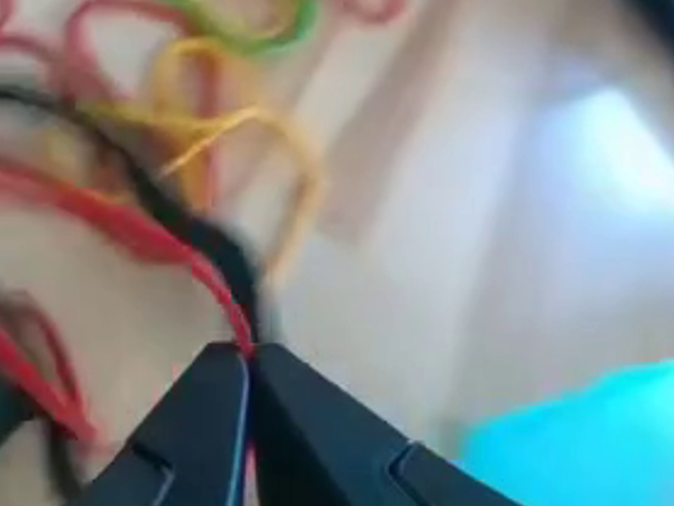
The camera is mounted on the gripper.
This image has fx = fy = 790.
* **depth excess of the spot at (397, 88) over the spot at (351, 344) (m):** 0.052
* **range to the spot at (220, 436) (m):** 0.076
* **the spot at (205, 32) camera range (m):** 0.229
* **depth at the spot at (59, 149) (m):** 0.184
* **farther target (the spot at (334, 57), the spot at (546, 278)):** spot at (546, 278)
